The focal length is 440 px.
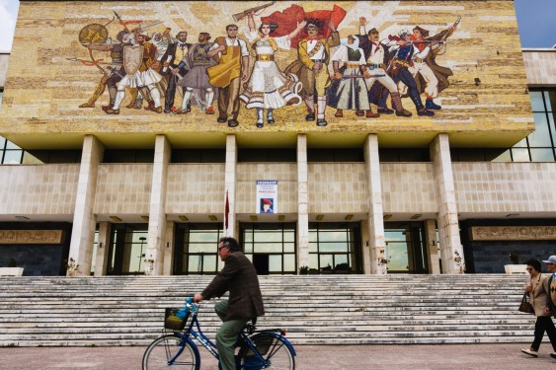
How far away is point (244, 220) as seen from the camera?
93.1ft

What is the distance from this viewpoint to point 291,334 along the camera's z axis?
11.1 m

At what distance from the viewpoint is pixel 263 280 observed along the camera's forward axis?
1685 cm

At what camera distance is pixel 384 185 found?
2652cm

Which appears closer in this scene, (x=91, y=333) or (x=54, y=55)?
(x=91, y=333)

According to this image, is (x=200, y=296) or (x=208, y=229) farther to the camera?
(x=208, y=229)

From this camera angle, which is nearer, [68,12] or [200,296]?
[200,296]

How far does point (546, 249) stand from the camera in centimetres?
2750

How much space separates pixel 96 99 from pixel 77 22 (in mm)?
5451

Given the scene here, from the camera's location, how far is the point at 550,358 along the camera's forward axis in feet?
25.8

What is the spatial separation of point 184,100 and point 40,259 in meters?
13.4

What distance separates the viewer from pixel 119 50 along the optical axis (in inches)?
1044

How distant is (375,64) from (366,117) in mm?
3404

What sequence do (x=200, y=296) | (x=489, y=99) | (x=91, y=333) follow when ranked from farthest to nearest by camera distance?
(x=489, y=99) > (x=91, y=333) > (x=200, y=296)

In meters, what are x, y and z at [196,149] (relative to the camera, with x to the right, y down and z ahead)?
(-5.32, -2.31, 28.69)

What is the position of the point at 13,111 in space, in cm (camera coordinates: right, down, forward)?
(-1532, -429, 2540)

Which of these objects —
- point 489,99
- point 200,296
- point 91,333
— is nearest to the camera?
point 200,296

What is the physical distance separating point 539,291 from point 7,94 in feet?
91.6

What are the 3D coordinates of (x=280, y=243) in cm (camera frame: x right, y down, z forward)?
(19, 374, 2860)

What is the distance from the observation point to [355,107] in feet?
85.0

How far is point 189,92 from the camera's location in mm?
26015

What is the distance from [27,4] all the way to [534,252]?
34.9 meters

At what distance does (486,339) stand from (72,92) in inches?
968
